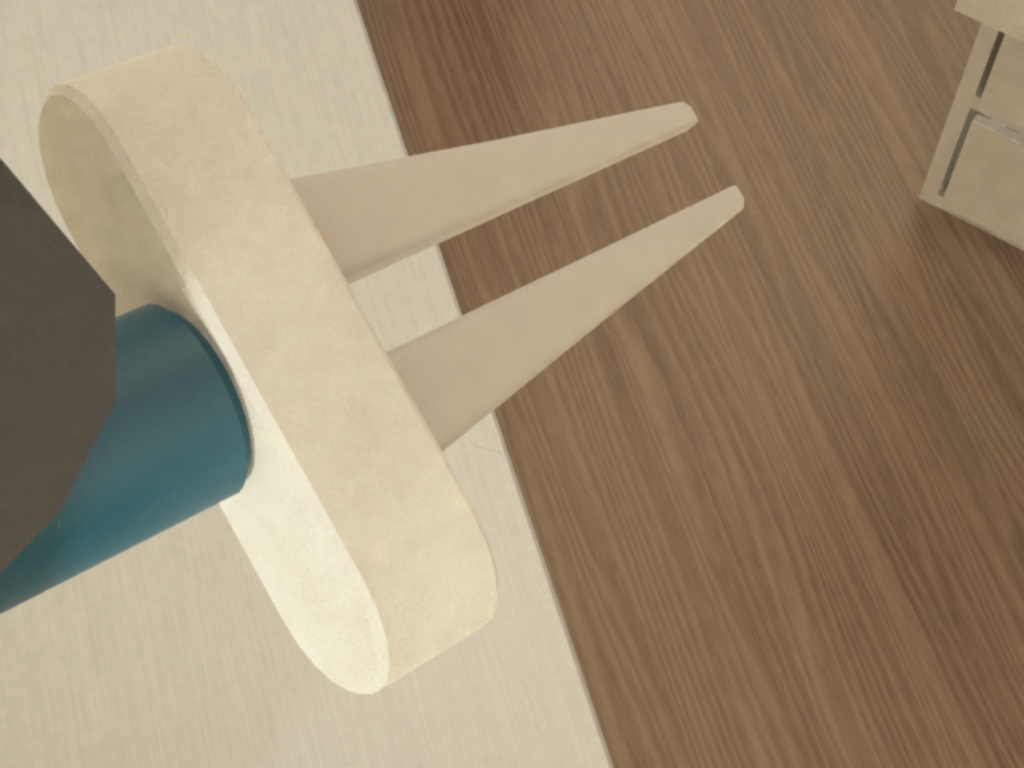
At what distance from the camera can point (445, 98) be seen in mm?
1844

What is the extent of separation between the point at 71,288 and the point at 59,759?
48.7 centimetres

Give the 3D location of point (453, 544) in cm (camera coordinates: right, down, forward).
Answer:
(-1.2, 3.3, 33.3)

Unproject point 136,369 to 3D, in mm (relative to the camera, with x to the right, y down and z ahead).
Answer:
(-73, -3, 318)

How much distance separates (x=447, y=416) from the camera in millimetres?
359

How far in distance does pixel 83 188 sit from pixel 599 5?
5.374 ft

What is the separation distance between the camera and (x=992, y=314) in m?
1.697

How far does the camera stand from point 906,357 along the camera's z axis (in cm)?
166.7

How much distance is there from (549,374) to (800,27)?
22.39 inches

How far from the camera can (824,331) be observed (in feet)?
5.520

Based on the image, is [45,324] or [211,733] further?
[211,733]

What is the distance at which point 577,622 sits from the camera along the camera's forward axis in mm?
1506

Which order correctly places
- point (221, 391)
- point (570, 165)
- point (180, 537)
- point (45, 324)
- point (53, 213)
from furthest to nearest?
point (53, 213), point (180, 537), point (570, 165), point (221, 391), point (45, 324)

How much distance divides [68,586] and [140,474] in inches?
15.46

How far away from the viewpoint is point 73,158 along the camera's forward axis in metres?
0.346

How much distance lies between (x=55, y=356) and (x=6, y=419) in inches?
0.43

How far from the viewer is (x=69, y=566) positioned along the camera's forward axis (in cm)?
31.5

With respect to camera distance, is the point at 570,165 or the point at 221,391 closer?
the point at 221,391

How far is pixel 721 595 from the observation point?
1.523 metres

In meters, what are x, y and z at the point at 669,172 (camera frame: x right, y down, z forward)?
(0.173, -0.232, 1.791)

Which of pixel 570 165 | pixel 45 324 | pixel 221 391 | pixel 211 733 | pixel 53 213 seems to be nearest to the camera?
pixel 45 324

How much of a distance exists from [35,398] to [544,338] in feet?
0.588
